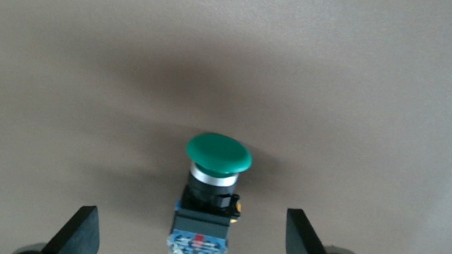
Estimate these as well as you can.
Input: How far forward of the tool tip is the green-capped button @ [212, 206], along the tool axis? Round it.
Output: 1 in
